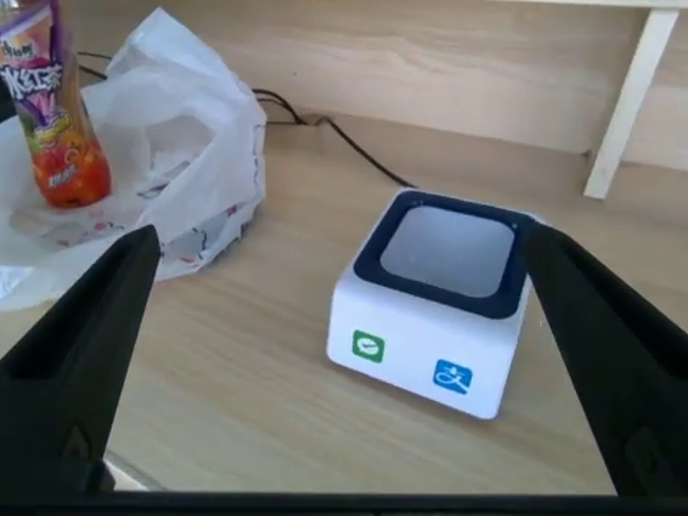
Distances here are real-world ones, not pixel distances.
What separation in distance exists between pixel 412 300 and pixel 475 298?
3.1 cm

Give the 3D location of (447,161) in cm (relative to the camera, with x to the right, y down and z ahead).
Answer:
(10.7, -10.1, 49.9)

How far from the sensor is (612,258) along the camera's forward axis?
0.37m

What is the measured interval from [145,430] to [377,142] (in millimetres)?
399

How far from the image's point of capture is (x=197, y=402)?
25.3 centimetres

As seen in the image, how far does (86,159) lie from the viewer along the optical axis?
40.2 cm

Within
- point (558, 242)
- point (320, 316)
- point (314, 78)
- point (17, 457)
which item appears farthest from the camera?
point (314, 78)

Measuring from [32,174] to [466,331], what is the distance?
1.311 ft

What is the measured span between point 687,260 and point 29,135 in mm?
526

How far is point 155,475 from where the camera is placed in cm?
21.9

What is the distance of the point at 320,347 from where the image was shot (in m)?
0.29

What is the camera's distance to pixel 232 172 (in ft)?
1.23

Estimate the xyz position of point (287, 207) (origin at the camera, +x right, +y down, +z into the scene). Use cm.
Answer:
(-5.2, -4.6, 42.2)

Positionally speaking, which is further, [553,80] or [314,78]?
[314,78]

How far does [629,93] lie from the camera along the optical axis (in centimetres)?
38.5

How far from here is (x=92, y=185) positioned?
1.343ft

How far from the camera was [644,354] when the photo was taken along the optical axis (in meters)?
0.08

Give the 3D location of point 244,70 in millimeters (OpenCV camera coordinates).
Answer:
(-139, -260, 643)

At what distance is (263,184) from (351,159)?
0.13 metres

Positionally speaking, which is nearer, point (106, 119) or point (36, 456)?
point (36, 456)

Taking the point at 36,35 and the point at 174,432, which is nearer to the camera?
the point at 174,432

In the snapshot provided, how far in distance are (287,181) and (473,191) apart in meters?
0.18

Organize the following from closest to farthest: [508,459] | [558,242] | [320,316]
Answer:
1. [558,242]
2. [508,459]
3. [320,316]
